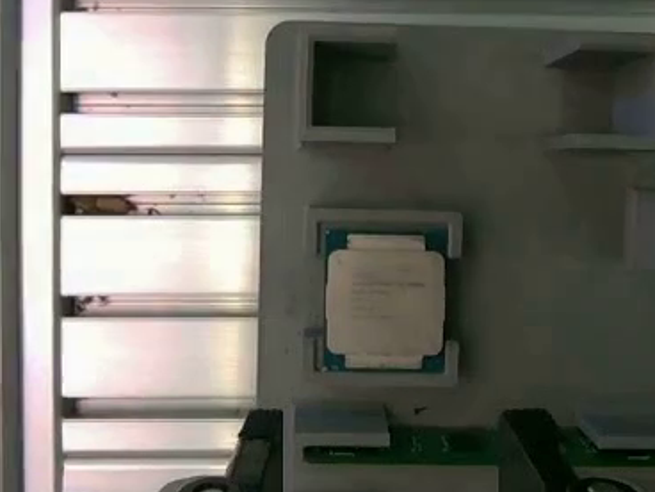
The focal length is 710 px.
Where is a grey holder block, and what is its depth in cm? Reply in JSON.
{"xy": [620, 75], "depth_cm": 26.3}
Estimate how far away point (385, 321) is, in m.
0.257
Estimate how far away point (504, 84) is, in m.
0.271
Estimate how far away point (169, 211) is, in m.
0.277
